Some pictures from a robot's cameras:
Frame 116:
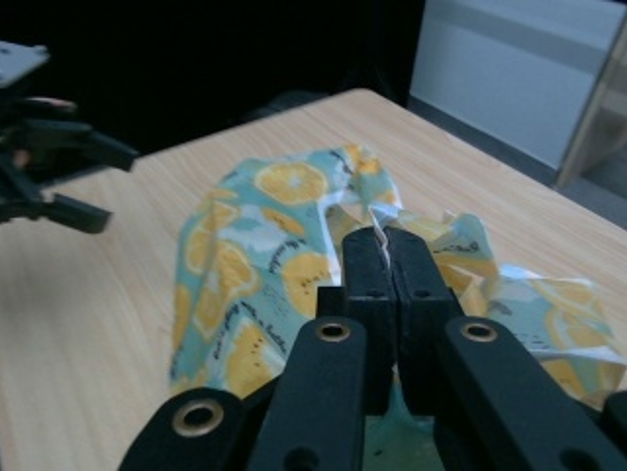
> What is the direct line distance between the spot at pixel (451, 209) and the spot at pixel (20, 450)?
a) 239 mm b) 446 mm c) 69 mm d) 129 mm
b)
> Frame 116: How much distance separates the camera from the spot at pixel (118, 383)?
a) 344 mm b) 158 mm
a)
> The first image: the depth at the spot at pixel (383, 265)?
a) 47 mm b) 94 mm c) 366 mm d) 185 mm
b)
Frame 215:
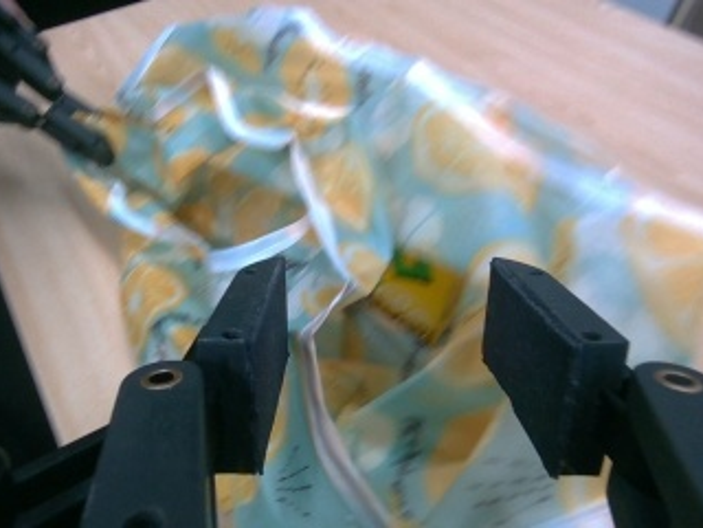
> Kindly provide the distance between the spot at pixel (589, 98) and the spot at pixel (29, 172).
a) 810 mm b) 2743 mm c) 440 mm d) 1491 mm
c)
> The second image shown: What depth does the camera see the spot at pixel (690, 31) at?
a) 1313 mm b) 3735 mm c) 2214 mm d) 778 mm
a)
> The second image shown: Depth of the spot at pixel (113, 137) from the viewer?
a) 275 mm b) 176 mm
a)
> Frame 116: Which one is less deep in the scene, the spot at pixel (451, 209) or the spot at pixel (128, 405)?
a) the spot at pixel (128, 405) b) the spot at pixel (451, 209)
a)
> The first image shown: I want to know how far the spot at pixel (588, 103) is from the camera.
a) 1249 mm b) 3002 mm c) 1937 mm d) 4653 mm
a)
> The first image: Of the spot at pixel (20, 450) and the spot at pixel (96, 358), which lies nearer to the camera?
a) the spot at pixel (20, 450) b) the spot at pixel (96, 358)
a)
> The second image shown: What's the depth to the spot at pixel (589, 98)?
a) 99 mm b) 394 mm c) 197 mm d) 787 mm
b)
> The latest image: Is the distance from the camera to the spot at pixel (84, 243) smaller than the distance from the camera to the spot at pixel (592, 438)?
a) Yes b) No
b)
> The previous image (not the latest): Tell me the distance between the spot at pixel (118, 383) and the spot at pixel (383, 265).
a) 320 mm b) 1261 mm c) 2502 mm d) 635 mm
a)
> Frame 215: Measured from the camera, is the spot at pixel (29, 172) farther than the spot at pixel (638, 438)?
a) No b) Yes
b)
